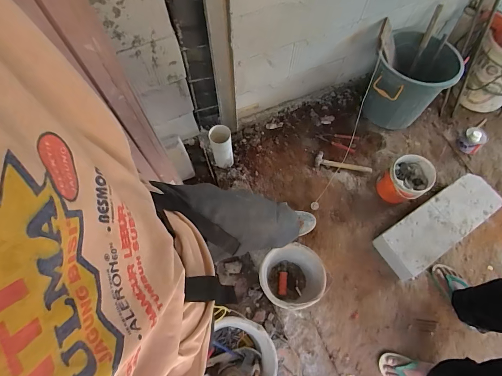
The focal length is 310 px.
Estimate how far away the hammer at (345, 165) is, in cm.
155.1
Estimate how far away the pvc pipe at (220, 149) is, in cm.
141.1
